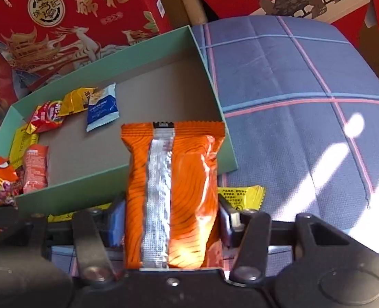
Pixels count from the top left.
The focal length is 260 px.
The distance from the camera to point <160, 15> is 401 millimetres.
For point <135, 53> versus point <335, 197>, the deeper object is point <135, 53>.
For point <284, 234> versus point <51, 127>, closer to the camera is point <284, 234>.
